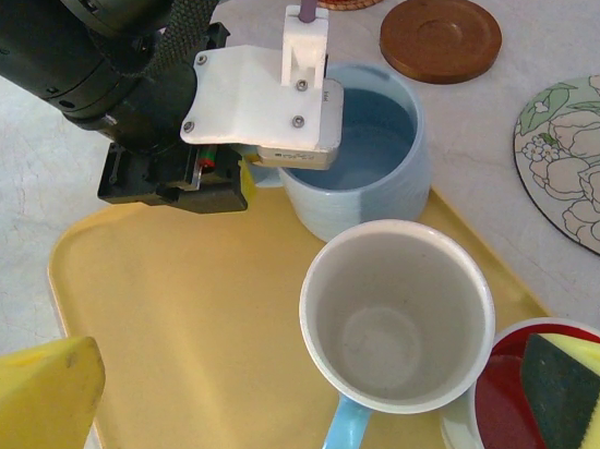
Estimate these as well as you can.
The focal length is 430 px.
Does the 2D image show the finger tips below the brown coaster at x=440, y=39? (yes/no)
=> Yes
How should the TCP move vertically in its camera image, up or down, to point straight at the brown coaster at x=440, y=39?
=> Up
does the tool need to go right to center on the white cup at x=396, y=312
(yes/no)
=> Yes
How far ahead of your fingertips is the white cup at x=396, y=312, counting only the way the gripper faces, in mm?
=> 146 millimetres
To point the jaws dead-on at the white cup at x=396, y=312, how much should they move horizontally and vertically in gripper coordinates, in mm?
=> Right 56 millimetres; down 115 millimetres
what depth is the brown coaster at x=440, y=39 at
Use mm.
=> 396 millimetres
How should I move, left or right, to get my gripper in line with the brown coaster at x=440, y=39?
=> Right
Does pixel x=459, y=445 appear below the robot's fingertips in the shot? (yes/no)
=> Yes
